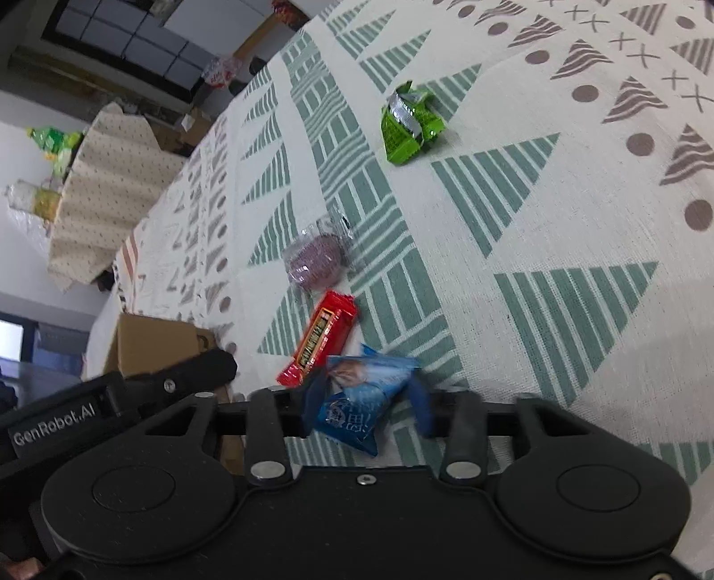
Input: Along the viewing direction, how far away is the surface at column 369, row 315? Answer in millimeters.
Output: 190
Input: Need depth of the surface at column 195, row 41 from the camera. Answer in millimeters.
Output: 1682
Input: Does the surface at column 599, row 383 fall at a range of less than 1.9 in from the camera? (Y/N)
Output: N
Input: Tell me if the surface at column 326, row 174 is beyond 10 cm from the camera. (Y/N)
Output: Y
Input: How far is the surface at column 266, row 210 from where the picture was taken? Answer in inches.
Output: 11.5
